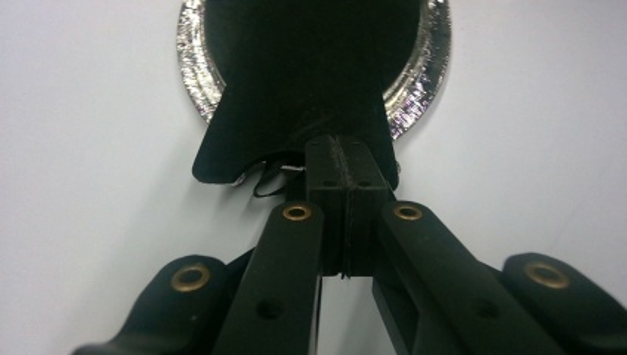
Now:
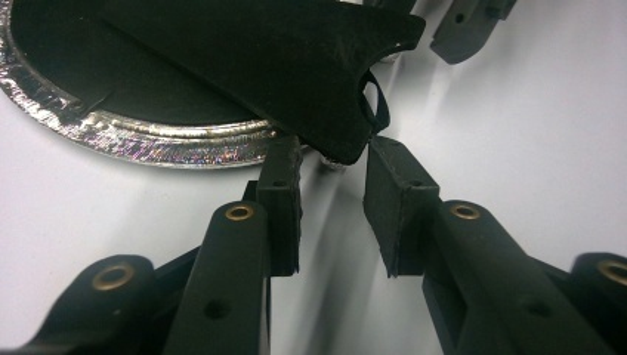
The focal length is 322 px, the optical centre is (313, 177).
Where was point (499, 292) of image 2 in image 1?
on the gripper
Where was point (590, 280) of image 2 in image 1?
on the gripper
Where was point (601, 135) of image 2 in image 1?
out of view
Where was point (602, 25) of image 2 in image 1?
out of view
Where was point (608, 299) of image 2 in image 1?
on the gripper
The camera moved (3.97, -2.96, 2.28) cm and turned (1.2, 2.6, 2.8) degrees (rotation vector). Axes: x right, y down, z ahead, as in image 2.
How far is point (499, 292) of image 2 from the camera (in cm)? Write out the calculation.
In image 1: it moves with the camera, so can't triangulate
Depth by eye ~ 5.3 cm
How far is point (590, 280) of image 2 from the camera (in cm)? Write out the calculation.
In image 1: it moves with the camera, so can't triangulate
Depth by eye ~ 5.8 cm
